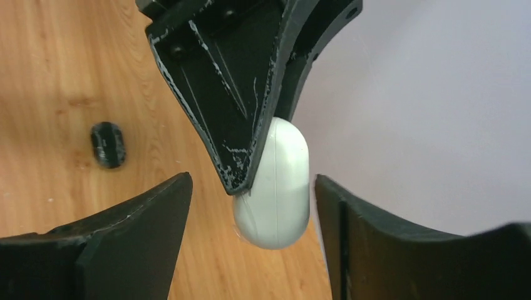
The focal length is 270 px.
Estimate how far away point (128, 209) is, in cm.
9.4
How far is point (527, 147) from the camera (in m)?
0.364
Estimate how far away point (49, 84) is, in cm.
35.7
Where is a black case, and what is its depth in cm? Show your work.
Position in the image: (108, 143)
Opposite edges: (104, 122), (113, 168)
Span in the image = √((113 − 104)² + (168 − 122)²) = 47 px
Physical span ≈ 6.5 cm
Depth = focal length × physical span ÷ span in the image = 270 × 6.5 ÷ 47 = 37.3 cm
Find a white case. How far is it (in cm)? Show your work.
Position in the image: (278, 188)
Opposite edges: (255, 244), (305, 140)
Span in the image = √((305 − 255)² + (244 − 140)²) = 115 px
Physical span ≈ 5.6 cm
Depth = focal length × physical span ÷ span in the image = 270 × 5.6 ÷ 115 = 13.1 cm
